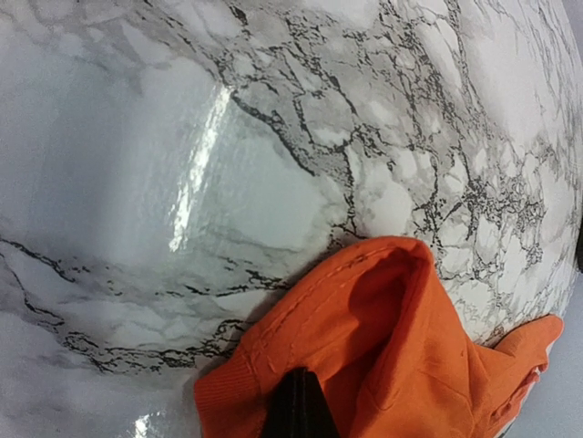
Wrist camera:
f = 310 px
Input: Has the surface at (369, 79) got more than 2 inches of space between it and the camera?
Output: Yes.
Input: Has the surface at (219, 191) got more than 1 inch of space between it and the camera?
Output: Yes.
Input: Has the surface at (518, 84) got more than 11 inches of space between it and the camera?
Output: No.
Input: Has the surface at (211, 415) got more than 1.6 inches of space between it and the camera?
Output: Yes.
Input: Has the surface at (183, 124) got more than 2 inches of space between it and the camera?
Output: Yes.
